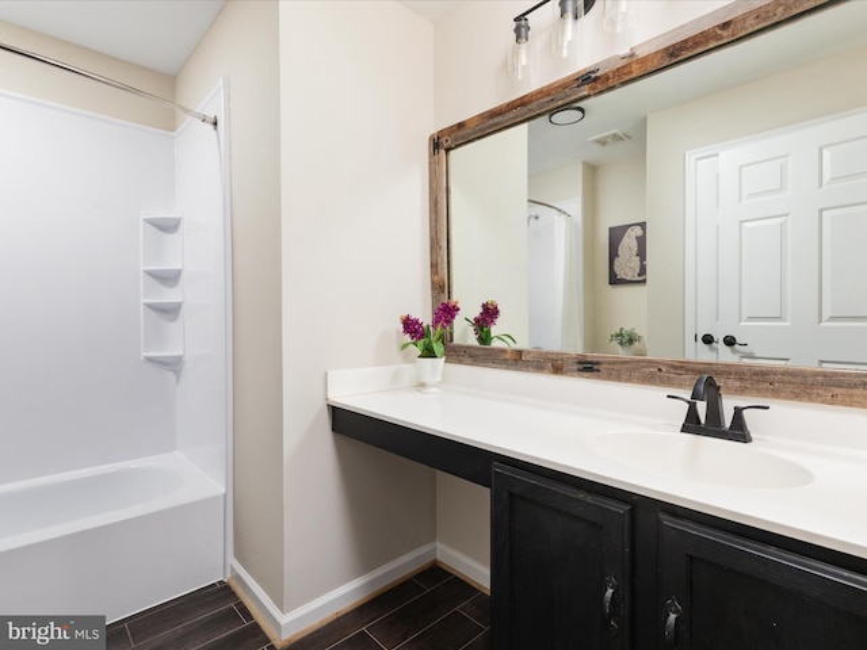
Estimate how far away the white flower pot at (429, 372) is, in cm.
186.5
